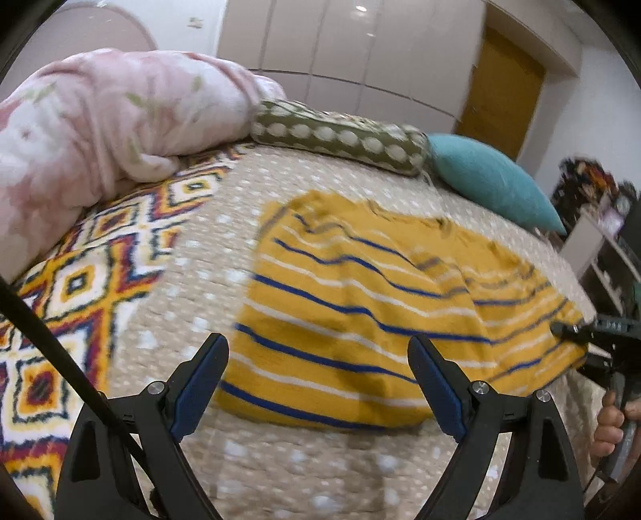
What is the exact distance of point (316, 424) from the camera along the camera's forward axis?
128 millimetres

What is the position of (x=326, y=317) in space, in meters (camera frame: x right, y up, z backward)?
(0.005, -0.034, -0.166)

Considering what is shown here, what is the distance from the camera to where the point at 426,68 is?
135.5cm

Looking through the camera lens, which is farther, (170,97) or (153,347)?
(170,97)

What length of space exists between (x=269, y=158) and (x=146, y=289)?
0.370m

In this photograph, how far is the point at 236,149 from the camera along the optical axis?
1.635ft

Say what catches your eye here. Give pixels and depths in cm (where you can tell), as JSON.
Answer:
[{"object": "pink floral duvet", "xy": [92, 132]}, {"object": "beige quilted bed", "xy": [224, 256], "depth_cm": 23.1}, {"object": "green spotted bolster", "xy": [337, 136], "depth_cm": 47.4}, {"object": "teal pillow", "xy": [489, 180], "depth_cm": 43.2}, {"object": "colourful patterned blanket", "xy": [80, 280]}]

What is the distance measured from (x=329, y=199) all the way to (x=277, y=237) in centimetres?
10.6

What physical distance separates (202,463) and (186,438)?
0.019m

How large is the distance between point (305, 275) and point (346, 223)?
9.6 cm

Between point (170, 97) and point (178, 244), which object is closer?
point (178, 244)

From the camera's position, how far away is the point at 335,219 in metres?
0.256

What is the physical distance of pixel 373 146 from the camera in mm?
467

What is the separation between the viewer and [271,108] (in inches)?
18.02

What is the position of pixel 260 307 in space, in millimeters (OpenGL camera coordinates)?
(-40, -27, -163)

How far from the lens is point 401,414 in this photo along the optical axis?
12.8 cm

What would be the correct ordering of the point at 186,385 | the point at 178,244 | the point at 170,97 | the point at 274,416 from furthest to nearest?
the point at 170,97, the point at 178,244, the point at 274,416, the point at 186,385

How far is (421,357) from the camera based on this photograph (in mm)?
93
